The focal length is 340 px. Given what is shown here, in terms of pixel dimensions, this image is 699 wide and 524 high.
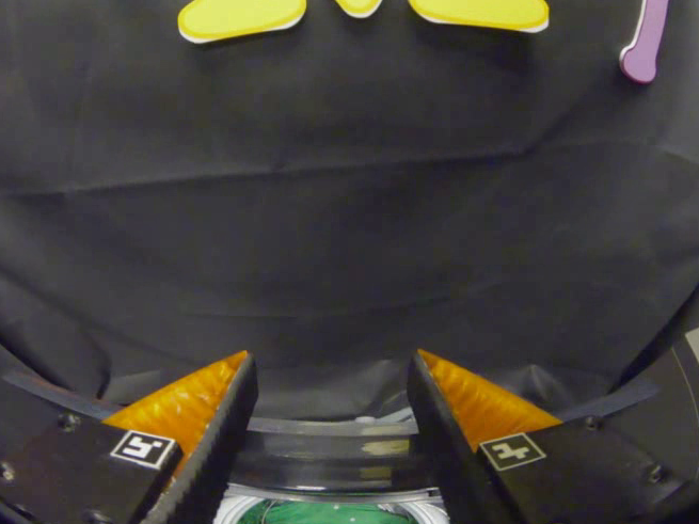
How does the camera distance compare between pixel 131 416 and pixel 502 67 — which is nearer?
pixel 131 416

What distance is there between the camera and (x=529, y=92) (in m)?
0.301

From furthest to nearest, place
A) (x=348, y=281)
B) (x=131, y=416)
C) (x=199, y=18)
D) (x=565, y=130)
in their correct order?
1. (x=348, y=281)
2. (x=565, y=130)
3. (x=199, y=18)
4. (x=131, y=416)

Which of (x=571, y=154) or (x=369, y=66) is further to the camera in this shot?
(x=571, y=154)

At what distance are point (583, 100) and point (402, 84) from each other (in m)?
0.247

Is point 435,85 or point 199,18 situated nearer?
point 199,18

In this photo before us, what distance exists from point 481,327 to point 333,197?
46.0 cm

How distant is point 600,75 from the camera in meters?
0.278

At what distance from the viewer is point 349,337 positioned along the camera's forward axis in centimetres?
62.9

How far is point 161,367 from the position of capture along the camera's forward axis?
0.707 metres

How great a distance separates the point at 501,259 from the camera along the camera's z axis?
51.0 centimetres

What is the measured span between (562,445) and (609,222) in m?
0.592

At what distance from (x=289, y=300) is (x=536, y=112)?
460 mm

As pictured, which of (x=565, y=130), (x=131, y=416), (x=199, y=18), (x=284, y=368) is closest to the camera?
(x=131, y=416)

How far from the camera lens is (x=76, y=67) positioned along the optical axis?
8.53 inches

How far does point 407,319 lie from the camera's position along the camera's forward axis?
604 mm

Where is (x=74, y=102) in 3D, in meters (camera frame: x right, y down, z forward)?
(-0.313, -0.193, 0.248)

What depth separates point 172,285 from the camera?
486 mm

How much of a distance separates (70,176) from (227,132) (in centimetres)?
23.6

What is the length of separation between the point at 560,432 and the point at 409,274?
44.0cm

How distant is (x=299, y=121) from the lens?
314 millimetres

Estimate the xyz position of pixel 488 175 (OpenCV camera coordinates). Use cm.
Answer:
(17.2, -11.8, 38.6)

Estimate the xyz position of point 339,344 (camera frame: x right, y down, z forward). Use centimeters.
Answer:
(-1.8, 18.2, 64.3)
